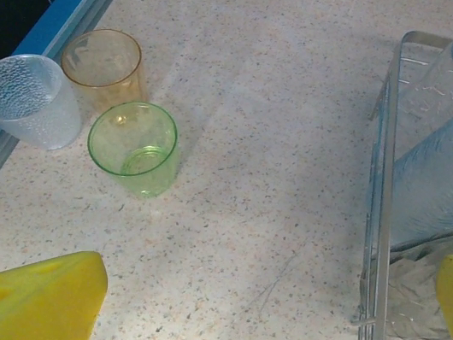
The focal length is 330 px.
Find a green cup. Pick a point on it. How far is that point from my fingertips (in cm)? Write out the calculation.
Where the fingertips would meet: at (269, 272), depth ~ 9.3 cm
Green cup: at (132, 139), depth ~ 33.9 cm
Forward = object depth - fingertip depth = 33.9 - 9.3 = 24.6 cm
Right of the fingertips ~ -13.6 cm
Down from the fingertips ~ -4.5 cm
Distance = sqrt(forward**2 + right**2 + down**2) = sqrt(24.6**2 + (-13.6)**2 + (-4.5)**2) = 28.5 cm
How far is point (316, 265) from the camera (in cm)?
32.7
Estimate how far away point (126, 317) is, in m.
0.287
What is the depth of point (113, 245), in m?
0.313
